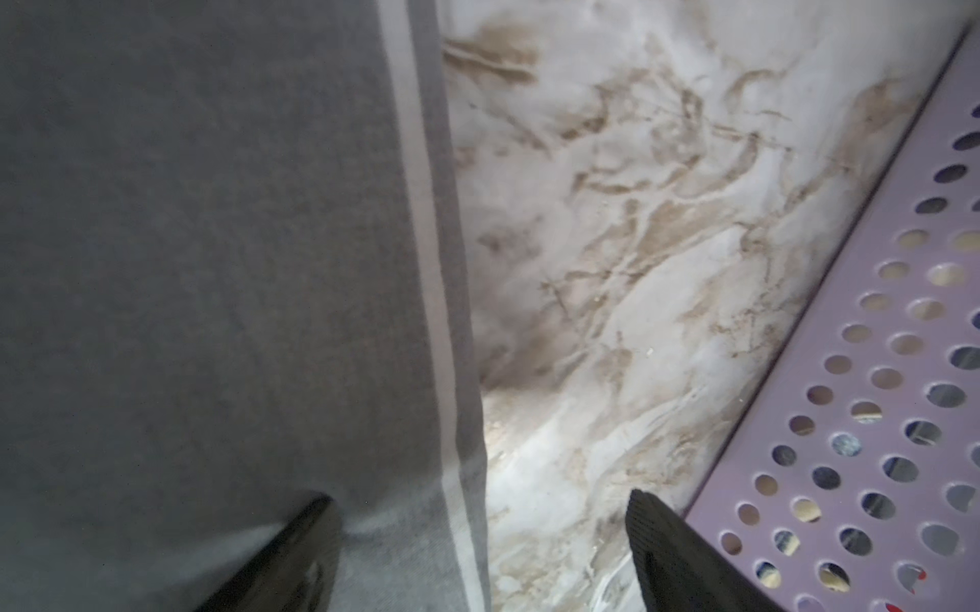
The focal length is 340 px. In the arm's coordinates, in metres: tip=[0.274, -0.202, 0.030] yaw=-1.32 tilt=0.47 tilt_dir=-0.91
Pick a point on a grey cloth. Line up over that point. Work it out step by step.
Grey cloth: pixel (219, 371)
Where the gripper would land: (464, 466)
Offset right in the picture ≈ -0.056 m
Offset up in the picture ≈ 0.043 m
Picture right, in the arm's axes = (cos(yaw), sin(yaw)) = (cos(-1.32), sin(-1.32)) = (0.248, -0.969)
Picture up, in the arm's axes = (-sin(yaw), cos(yaw)) = (0.969, 0.248)
Move = offset right * picture right + offset up * picture up = -0.056 * (0.248, -0.969) + 0.043 * (0.969, 0.248) = (0.028, 0.065) m
Goal = tip + move = (0.274, -0.202) + (0.028, 0.065) = (0.302, -0.137) m
Length of the move = sqrt(0.028^2 + 0.065^2) = 0.071 m
Lined up before the move (within 0.02 m)? 0.071 >= 0.02, so no
